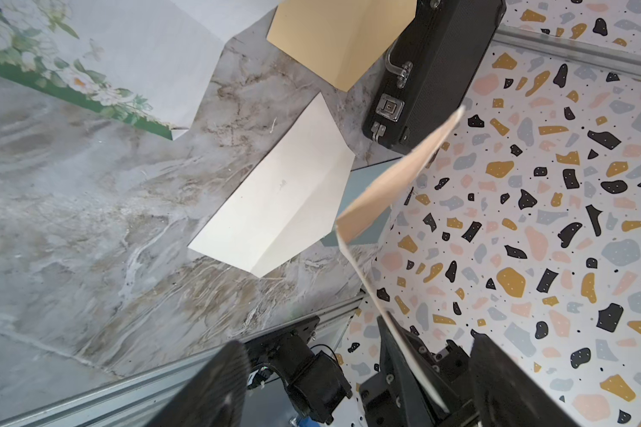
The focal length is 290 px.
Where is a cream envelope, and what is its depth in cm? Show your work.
Pixel: (275, 216)
Edge pixels: (234, 266), (343, 139)
Span in pixels = √((343 - 234)² + (266 - 139)²) = 167 px
Real span ≈ 21.6 cm
Distance = focal length × real span / span in pixels = 290 × 21.6 / 167 = 37.5 cm
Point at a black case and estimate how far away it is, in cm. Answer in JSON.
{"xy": [435, 54], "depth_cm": 38.8}
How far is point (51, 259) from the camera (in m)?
0.215
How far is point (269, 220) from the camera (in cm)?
37.5
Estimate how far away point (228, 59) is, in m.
0.248
